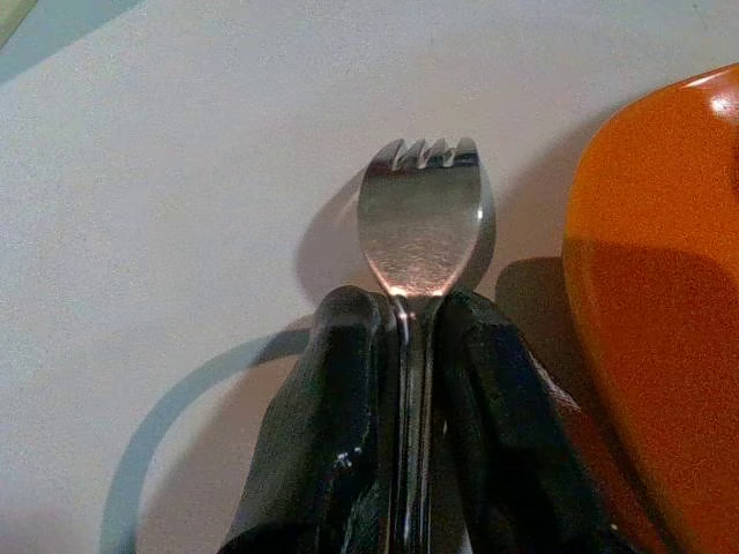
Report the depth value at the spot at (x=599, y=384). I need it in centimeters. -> Around 9.0 cm.
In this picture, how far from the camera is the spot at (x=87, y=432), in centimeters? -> Around 10.1 cm.
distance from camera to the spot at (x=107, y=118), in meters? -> Around 0.147 m.
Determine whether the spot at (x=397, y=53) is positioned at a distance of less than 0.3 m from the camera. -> Yes.
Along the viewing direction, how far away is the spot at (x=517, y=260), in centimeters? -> Around 11.2 cm.
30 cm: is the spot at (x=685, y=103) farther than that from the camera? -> No.
